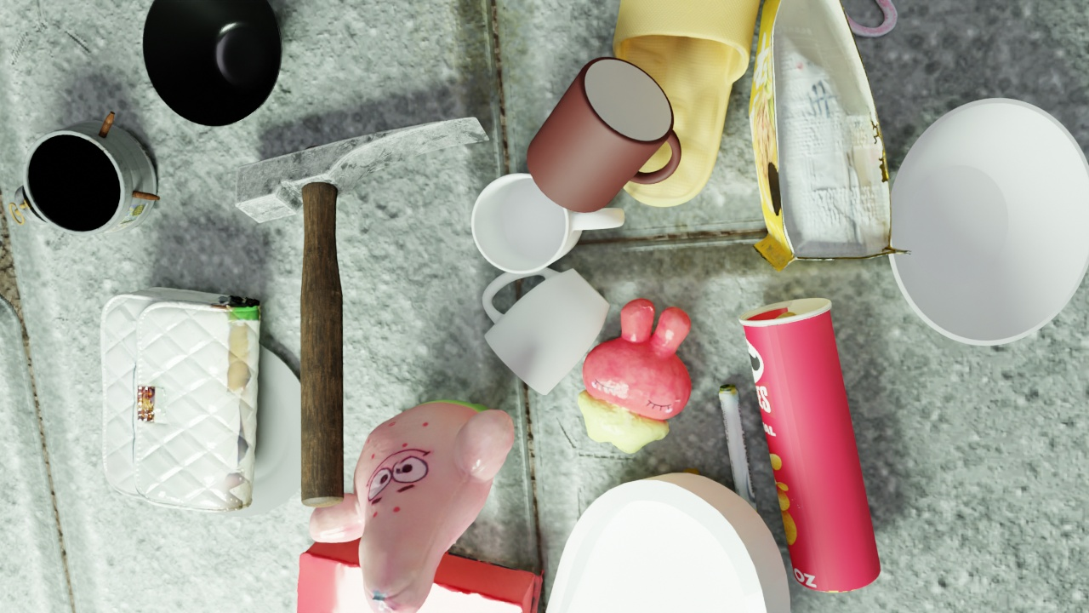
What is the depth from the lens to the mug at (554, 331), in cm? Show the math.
Edge pixels: (495, 278), (579, 363)
True size across the line of sight ≈ 9.9 cm
Apparent size = √((579 − 495)² + (363 − 278)²) = 120 px
Focal length ≈ 780 px
Depth = focal length × true size / apparent size = 780 × 9.9 / 120 = 64.3 cm
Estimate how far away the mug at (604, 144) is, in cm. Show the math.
Edge pixels: (652, 77), (562, 207)
True size across the line of sight ≈ 11.1 cm
Apparent size = √((652 − 562)² + (207 − 77)²) = 158 px
Depth = focal length × true size / apparent size = 780 × 11.1 / 158 = 54.8 cm
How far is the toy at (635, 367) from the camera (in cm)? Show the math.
Edge pixels: (634, 299), (634, 452)
True size across the line of sight ≈ 12.6 cm
Apparent size = 452 − 299 = 153 px
Depth = focal length × true size / apparent size = 780 × 12.6 / 153 = 64.2 cm
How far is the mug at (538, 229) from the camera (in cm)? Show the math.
Edge pixels: (471, 221), (624, 221)
True size across the line of sight ≈ 12.0 cm
Apparent size = 624 − 471 = 153 px
Depth = focal length × true size / apparent size = 780 × 12.0 / 153 = 61.2 cm
